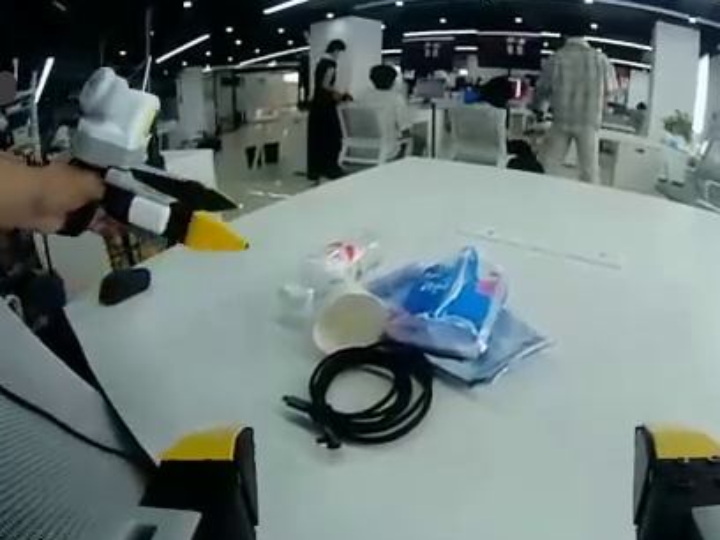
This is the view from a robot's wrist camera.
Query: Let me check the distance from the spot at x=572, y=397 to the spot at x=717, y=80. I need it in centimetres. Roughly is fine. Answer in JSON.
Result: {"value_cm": 621}
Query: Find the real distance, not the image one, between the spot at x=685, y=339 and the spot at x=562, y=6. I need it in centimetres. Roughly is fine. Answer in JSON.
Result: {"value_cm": 598}
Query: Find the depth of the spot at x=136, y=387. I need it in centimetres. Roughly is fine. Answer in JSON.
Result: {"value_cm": 34}
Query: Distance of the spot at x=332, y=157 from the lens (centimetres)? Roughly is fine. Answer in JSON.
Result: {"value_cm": 363}
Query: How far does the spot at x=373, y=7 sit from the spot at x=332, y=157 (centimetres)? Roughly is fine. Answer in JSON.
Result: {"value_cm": 344}
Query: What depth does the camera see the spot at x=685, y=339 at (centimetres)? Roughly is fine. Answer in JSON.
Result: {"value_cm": 31}
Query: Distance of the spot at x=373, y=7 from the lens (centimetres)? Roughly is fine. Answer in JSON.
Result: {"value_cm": 501}
